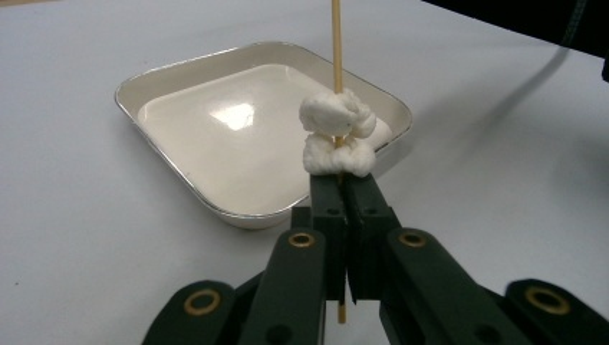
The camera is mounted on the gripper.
What depth does the camera see the shallow white tray @ (173, 68) at? Answer in cm. A rough figure will do. 22 centimetres.
Estimate, in the real 3D scene, the distance from the shallow white tray @ (173, 68) to pixel (69, 17). Answer in cm. A rough figure will do. 18 centimetres.
Could you estimate how far pixel (401, 89) is from the camera? Answer in cm. A rough figure will do. 27 centimetres.
